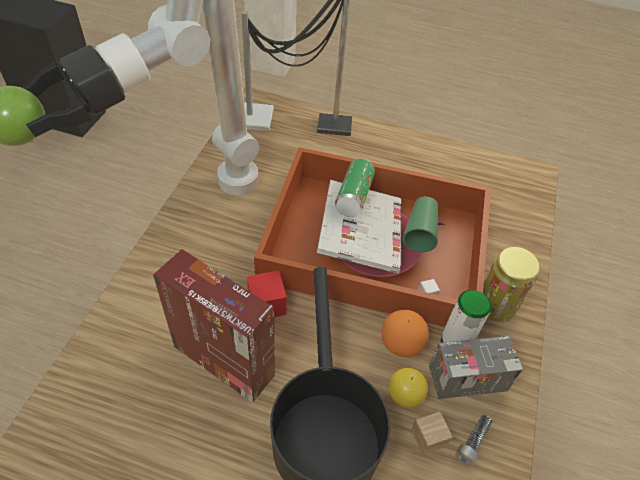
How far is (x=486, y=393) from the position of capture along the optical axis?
3.100 feet

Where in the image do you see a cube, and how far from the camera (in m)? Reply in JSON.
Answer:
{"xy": [269, 290], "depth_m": 0.981}

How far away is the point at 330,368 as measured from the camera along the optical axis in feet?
2.809

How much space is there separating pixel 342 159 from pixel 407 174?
0.446ft

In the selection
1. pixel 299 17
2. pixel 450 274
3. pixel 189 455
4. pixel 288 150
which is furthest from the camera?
pixel 299 17

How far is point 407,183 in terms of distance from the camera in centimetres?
117.8

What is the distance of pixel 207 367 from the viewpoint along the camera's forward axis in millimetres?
932

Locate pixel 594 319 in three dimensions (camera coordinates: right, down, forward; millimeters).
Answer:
(903, 261, 1879)

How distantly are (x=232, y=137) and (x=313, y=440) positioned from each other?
1.868 feet

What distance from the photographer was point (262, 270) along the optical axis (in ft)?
3.374

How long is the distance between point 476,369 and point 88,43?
2517mm

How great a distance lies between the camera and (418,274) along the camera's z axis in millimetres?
1089

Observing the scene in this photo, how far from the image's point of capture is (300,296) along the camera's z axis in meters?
1.047

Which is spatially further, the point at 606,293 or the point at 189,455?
the point at 606,293

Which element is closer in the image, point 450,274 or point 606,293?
point 450,274

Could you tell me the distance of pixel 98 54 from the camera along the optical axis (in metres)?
0.815

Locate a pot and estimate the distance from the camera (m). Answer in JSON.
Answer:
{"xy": [328, 415], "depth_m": 0.904}

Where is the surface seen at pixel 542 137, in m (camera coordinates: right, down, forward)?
(0.954, -0.439, 2.448)

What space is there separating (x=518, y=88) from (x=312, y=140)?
67.31 inches
